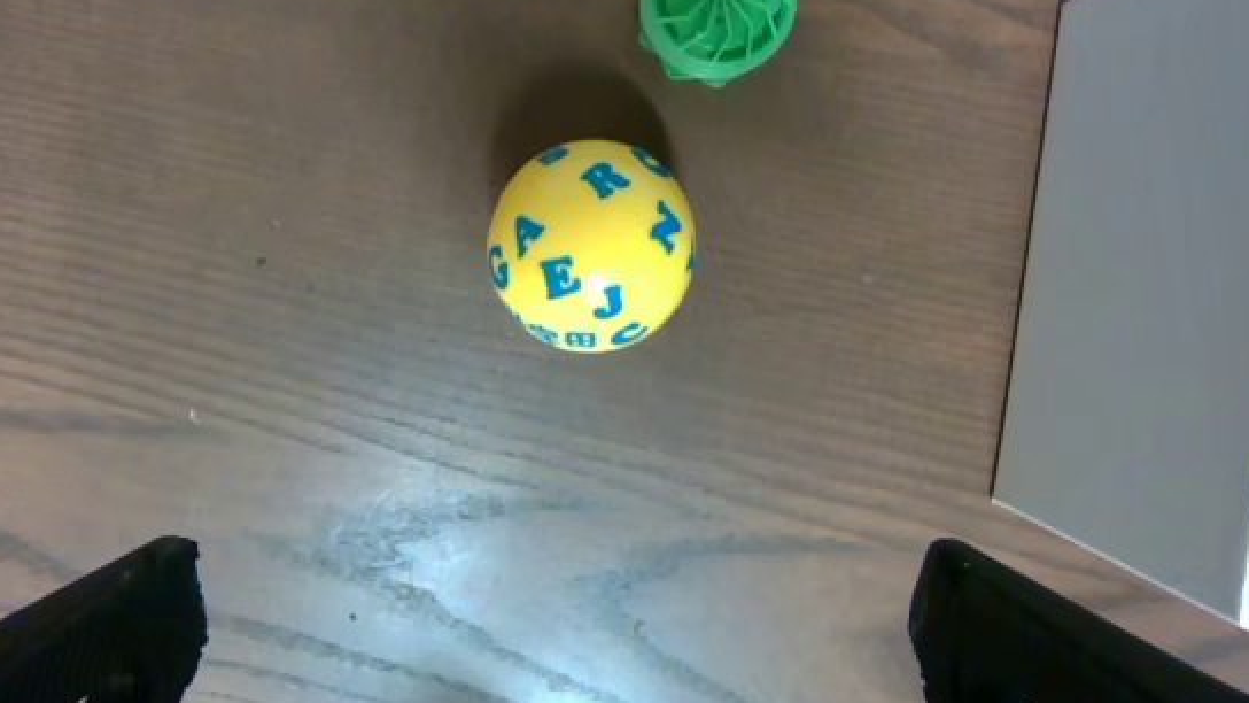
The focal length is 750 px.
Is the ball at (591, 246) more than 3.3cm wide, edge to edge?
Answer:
Yes.
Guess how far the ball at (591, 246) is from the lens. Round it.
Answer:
21cm.
